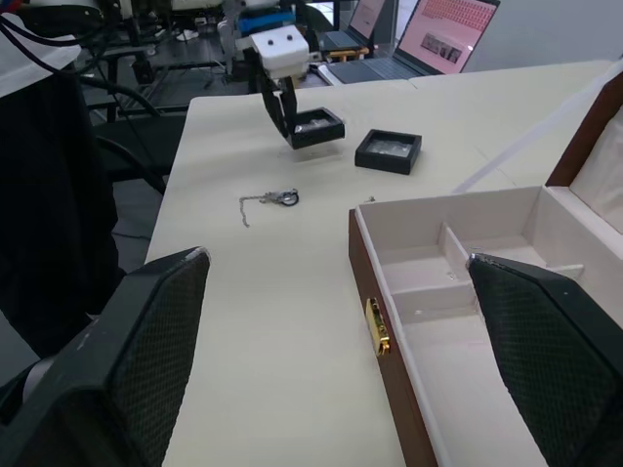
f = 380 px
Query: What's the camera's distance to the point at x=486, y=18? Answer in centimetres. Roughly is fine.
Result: 91 centimetres.
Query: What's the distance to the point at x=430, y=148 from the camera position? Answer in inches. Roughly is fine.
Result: 19 inches or so.
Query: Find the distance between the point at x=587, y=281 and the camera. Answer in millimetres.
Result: That's 277 millimetres.
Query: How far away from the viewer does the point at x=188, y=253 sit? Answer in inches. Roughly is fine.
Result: Depth: 4 inches.
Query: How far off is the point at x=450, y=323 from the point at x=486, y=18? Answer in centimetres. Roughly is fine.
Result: 92 centimetres
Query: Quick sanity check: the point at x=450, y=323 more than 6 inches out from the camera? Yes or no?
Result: yes
